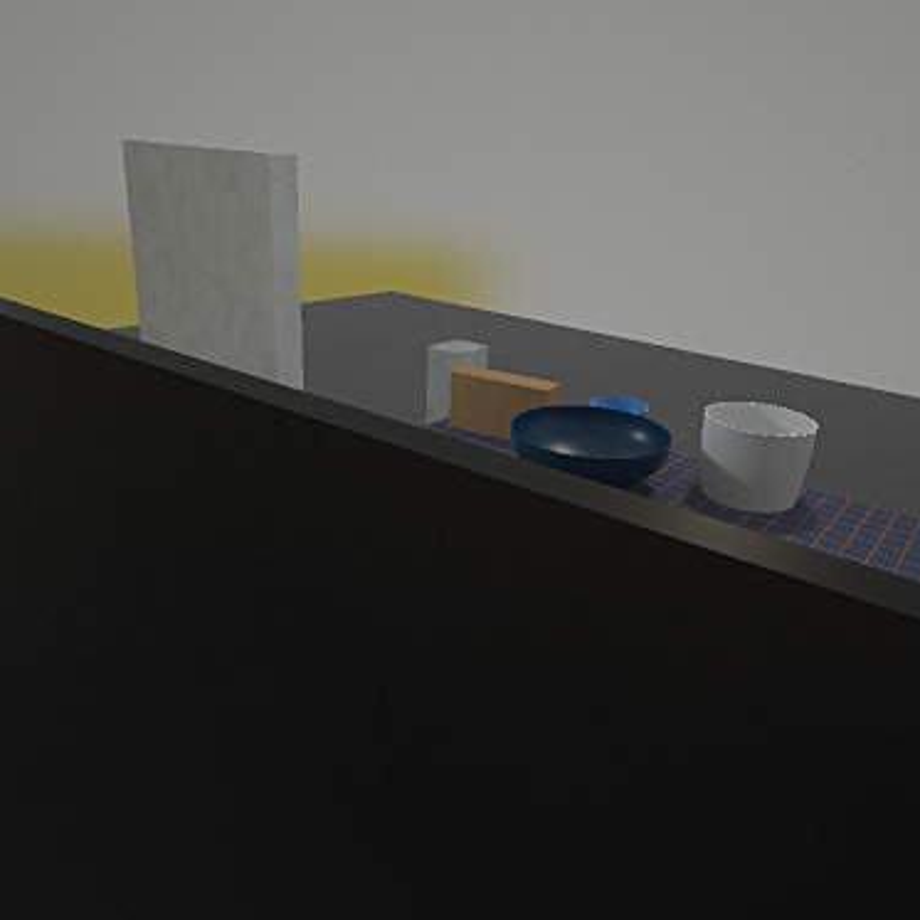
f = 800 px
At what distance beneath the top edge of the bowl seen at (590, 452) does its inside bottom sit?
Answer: 5.9 centimeters
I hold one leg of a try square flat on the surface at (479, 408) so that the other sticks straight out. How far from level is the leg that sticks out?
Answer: 0 degrees
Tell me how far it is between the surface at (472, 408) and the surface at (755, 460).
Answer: 35.9 centimeters
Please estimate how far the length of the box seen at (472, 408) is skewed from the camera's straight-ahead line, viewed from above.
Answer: 60 degrees
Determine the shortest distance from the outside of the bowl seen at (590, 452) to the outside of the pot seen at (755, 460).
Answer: 3.4 centimeters
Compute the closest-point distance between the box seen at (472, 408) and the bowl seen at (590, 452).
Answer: 2.0 centimeters
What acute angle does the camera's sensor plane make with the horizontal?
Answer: 69 degrees
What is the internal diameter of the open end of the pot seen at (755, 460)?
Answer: 11.5 centimeters
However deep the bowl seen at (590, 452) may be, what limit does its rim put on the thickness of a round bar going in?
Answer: 17.1 centimeters
